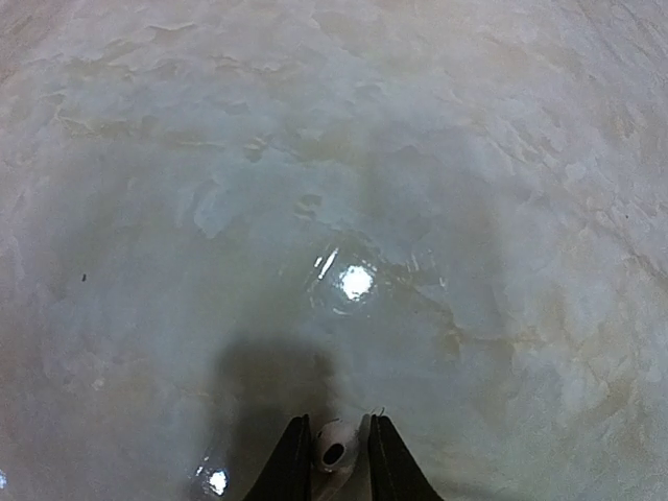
the point at <234, 342> depth (from camera) - 10.1 cm
the point at <532, 79> to the point at <234, 342> straight line - 16.7 cm
the point at <73, 179> camera depth - 11.2 cm
dist the point at <484, 325> to the point at <65, 355> - 14.3 cm
nearest pick (the point at <532, 79>, the point at <484, 325>) - the point at <484, 325>
distance from the point at <73, 179> to the point at <589, 302> - 20.5 cm
